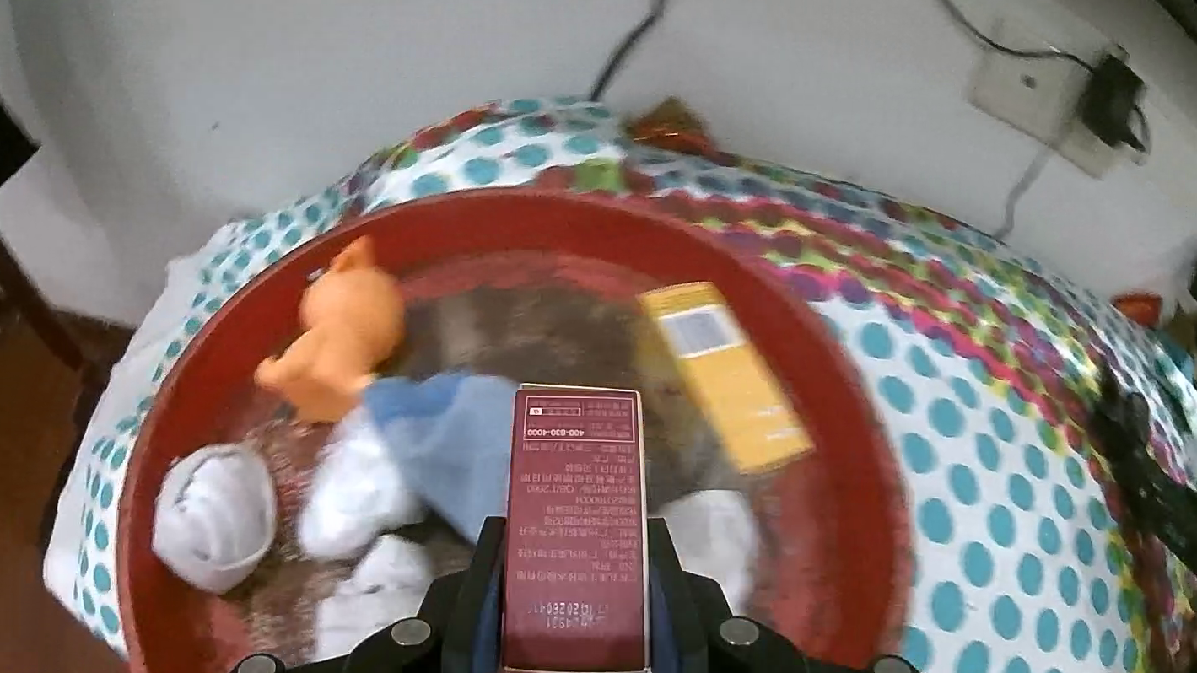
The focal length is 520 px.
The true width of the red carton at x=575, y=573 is 2.7 cm.
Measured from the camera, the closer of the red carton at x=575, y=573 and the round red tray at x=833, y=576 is the red carton.
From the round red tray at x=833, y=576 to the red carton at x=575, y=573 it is 15.2 cm.
